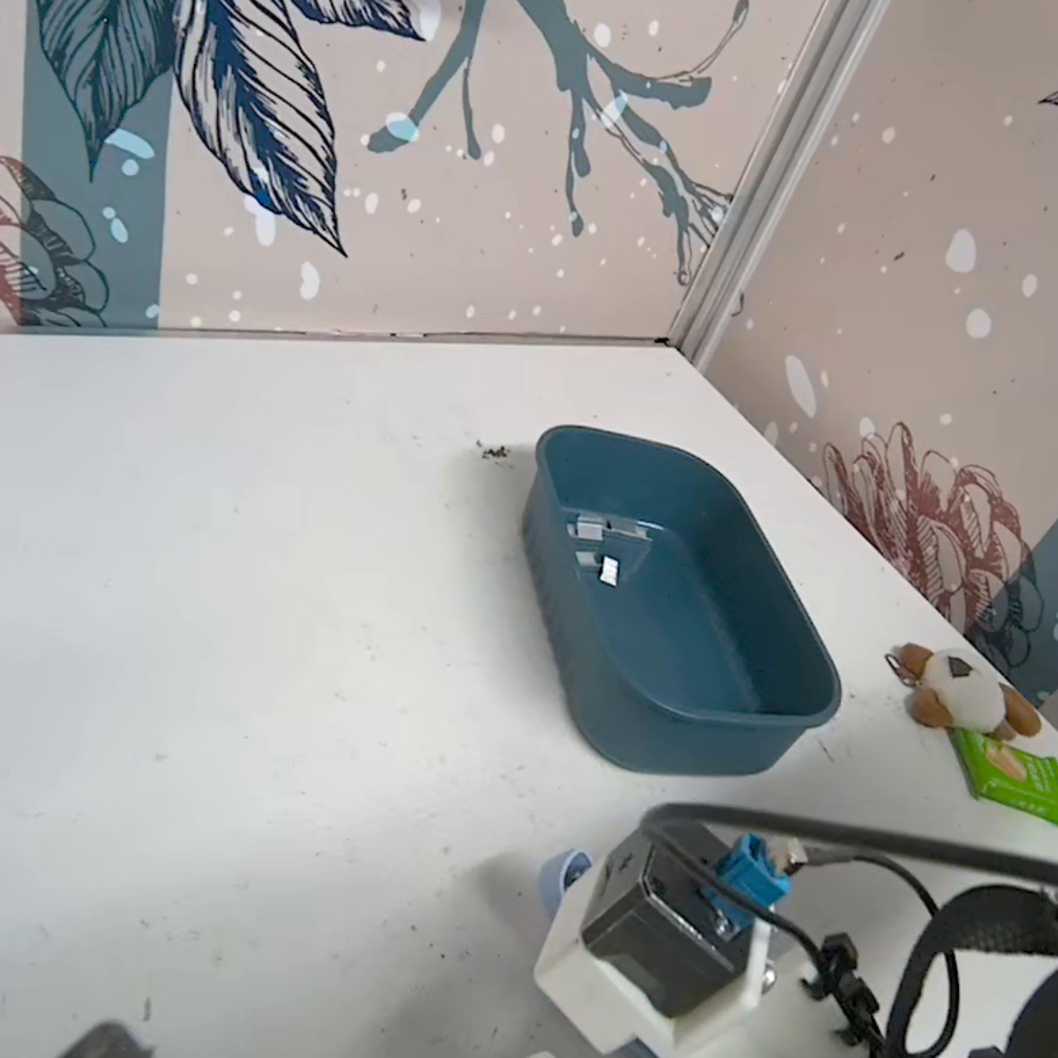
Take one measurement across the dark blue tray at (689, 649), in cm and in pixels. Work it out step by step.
Actual size ≈ 25.3 cm
Edges: (570, 426), (744, 773)
Size in the image = √((744 − 570)² + (773 − 426)²) = 388 px
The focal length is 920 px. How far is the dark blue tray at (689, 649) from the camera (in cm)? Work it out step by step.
Depth = focal length × actual size / size in the image = 920 × 25.3 / 388 = 60.0 cm
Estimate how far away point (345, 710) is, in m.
0.470
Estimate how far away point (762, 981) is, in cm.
20.7
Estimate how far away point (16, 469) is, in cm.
49.7
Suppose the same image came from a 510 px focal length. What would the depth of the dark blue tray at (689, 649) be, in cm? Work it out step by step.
Depth = focal length × actual size / size in the image = 510 × 25.3 / 388 = 33.3 cm
